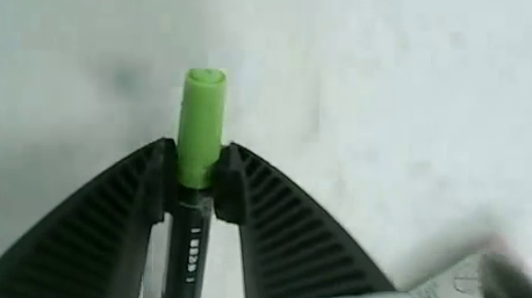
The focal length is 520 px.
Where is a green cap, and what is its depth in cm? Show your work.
Pixel: (203, 113)
Endpoints: (194, 188), (206, 69)
Span in the image = sqrt((206 - 194)**2 + (188 - 69)**2) = 120 px
Physical span ~ 3.0 cm
Distance = focal length * physical span / span in the image = 520 * 3.0 / 120 = 13.0 cm
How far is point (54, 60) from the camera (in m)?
0.157
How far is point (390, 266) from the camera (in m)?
0.169
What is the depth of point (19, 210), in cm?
16.8
